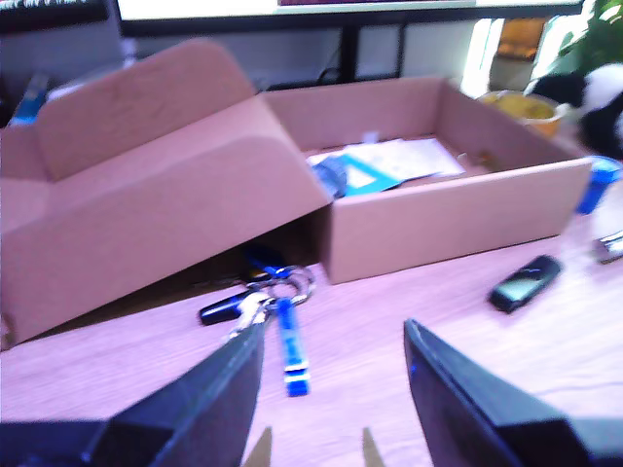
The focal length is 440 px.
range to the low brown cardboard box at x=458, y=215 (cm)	30.2
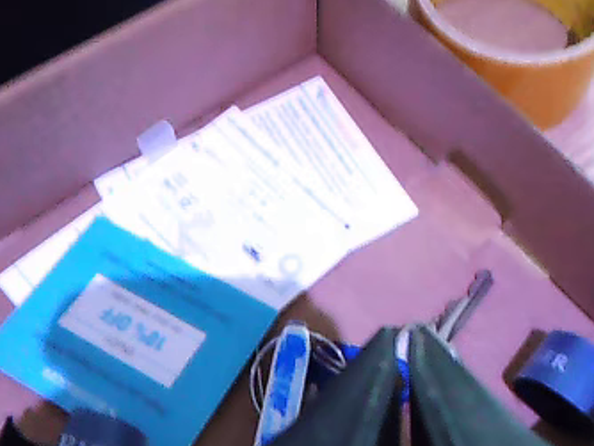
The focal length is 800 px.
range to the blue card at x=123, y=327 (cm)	28.5
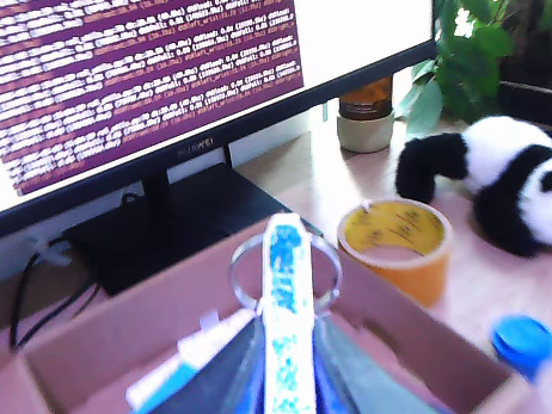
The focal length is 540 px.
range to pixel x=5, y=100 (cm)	32.4
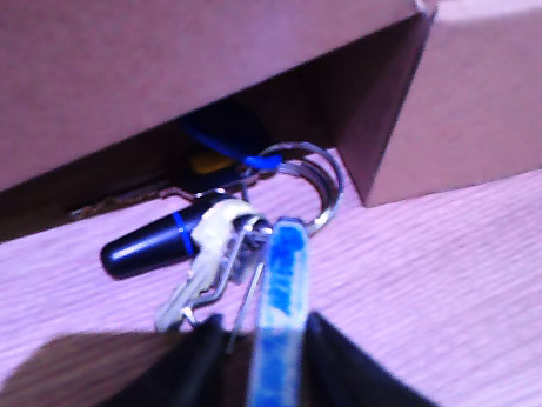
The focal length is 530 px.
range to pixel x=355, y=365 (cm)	10.1
